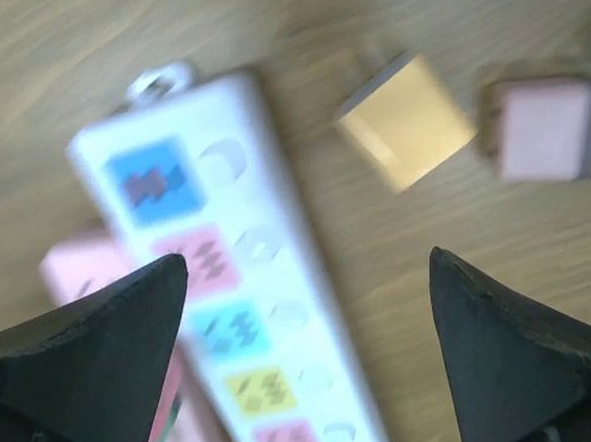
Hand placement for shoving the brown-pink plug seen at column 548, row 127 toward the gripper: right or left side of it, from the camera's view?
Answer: right
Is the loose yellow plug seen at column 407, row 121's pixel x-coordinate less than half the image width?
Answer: no
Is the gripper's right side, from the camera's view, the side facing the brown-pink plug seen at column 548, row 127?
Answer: yes
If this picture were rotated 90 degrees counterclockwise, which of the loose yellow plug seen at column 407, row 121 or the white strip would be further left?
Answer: the loose yellow plug
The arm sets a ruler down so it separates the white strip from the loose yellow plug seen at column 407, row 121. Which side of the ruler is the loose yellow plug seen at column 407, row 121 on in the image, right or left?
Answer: right
